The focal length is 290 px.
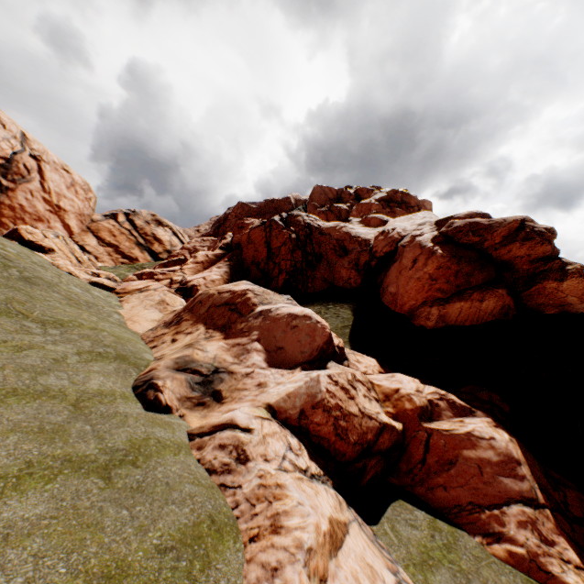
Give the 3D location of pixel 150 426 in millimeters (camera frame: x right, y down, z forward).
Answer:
(-4617, 4415, 9624)

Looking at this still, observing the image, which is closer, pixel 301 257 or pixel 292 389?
pixel 292 389

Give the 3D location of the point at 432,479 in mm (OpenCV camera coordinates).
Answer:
(6253, 8314, 13019)

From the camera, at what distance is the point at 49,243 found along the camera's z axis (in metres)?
31.2

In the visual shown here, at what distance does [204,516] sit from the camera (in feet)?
23.4

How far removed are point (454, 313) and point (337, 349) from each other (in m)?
12.1

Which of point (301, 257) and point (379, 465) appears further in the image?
point (301, 257)

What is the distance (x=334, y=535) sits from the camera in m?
7.52

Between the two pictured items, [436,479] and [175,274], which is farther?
[175,274]

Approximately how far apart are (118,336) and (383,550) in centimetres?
1512

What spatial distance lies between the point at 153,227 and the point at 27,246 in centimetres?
2803

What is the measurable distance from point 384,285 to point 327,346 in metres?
17.6

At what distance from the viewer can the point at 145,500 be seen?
7015 mm

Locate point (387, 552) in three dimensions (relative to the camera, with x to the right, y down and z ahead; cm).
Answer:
(320, 871, 979)

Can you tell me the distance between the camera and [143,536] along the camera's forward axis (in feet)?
20.4

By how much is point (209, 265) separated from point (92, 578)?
3569 cm

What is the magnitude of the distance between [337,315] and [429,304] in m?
8.29

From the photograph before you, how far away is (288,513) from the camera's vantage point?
729cm

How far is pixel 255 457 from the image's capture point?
925 centimetres

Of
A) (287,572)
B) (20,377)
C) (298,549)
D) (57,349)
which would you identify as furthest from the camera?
(57,349)

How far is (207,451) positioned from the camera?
950 cm

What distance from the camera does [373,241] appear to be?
33.7 meters

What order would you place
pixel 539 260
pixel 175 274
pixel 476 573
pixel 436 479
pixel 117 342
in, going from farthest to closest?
pixel 175 274
pixel 539 260
pixel 117 342
pixel 436 479
pixel 476 573
